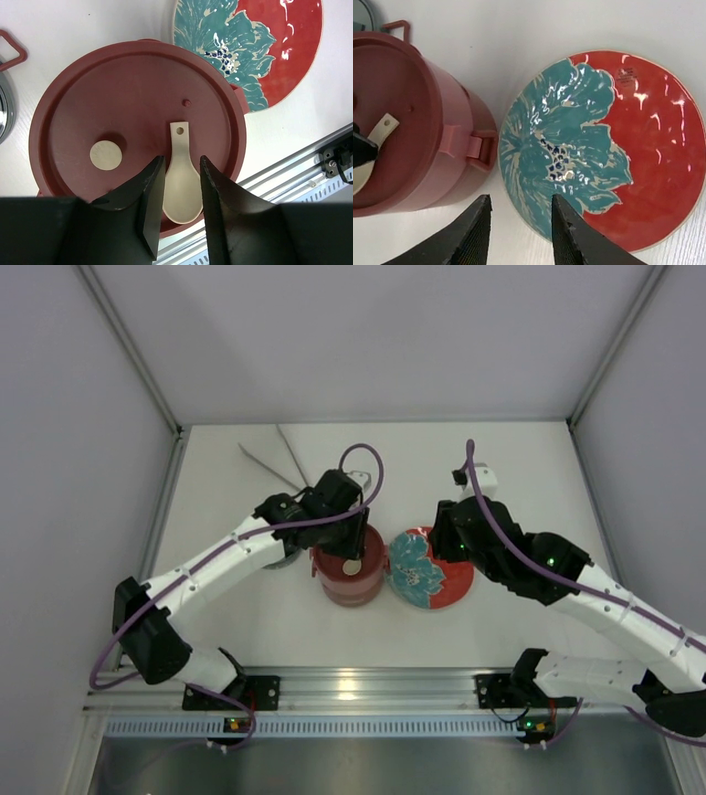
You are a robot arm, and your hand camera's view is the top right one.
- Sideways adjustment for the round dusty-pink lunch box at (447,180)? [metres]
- Left 0.063 m.
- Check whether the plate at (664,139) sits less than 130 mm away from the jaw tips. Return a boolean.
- False
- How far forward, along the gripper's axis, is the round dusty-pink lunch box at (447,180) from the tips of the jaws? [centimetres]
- 9.4 cm.
